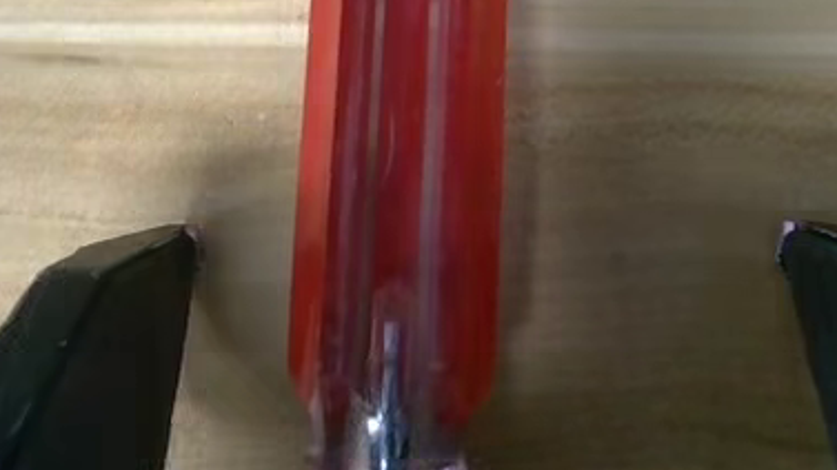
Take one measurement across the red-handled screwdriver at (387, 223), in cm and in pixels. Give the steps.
Actual size ≈ 2.2 cm
Edge pixels: (297, 218), (501, 230)
Apparent size = √((501 − 297)² + (230 − 218)²) = 204 px
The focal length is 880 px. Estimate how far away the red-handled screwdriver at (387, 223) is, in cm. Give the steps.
Depth = focal length × actual size / apparent size = 880 × 2.2 / 204 = 9.5 cm
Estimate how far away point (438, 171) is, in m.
0.09
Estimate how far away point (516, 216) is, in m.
0.11
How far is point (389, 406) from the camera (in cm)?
8.8
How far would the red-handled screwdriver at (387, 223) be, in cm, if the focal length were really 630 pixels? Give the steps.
Depth = focal length × actual size / apparent size = 630 × 2.2 / 204 = 6.8 cm
